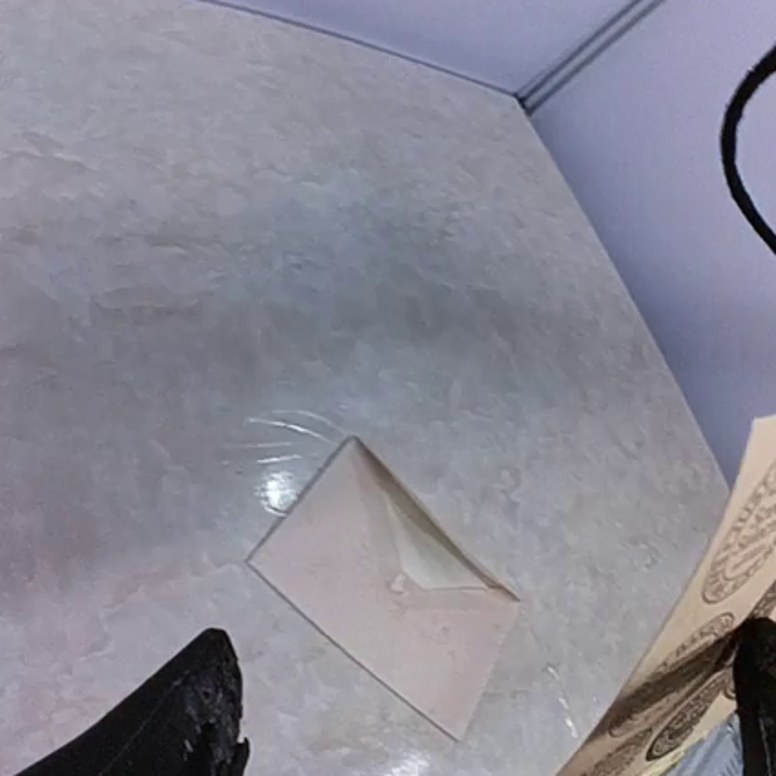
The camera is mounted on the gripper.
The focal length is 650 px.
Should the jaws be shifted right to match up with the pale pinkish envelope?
No
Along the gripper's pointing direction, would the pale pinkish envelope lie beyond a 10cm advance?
Yes
